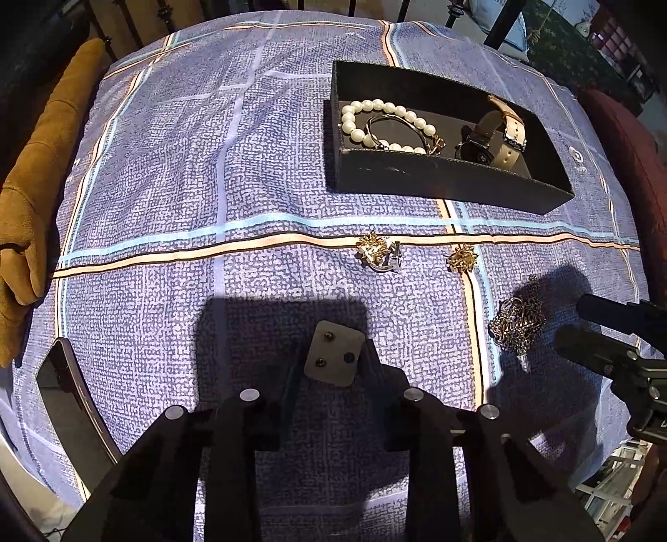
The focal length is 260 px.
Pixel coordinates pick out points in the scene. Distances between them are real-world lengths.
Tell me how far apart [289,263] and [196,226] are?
65 millimetres

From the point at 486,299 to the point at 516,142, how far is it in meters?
0.109

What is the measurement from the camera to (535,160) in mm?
169

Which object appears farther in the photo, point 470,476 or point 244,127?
point 244,127

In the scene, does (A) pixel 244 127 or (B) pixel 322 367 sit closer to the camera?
(B) pixel 322 367

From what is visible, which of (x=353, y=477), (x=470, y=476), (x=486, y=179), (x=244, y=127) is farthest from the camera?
(x=244, y=127)

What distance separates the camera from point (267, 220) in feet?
0.466

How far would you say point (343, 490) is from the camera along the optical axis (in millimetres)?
107

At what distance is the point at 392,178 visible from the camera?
0.459ft

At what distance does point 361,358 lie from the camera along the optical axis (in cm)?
11.5

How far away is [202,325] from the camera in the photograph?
0.125m

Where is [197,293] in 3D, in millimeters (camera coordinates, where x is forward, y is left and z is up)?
(130, 76, -7)

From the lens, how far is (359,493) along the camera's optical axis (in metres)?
0.107

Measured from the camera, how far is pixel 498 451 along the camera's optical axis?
0.047 meters

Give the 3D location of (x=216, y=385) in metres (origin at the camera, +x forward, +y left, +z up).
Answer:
(0.119, 0.062, -0.056)

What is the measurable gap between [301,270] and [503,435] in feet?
0.393

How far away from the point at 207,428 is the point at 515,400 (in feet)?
0.590

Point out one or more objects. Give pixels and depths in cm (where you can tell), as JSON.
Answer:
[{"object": "gold earring", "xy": [377, 250], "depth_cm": 14.6}, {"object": "watch", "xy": [496, 134]}, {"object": "black tray", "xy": [442, 175], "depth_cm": 13.6}, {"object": "pearl bracelet", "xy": [367, 121]}, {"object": "thin bangle", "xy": [400, 129]}]
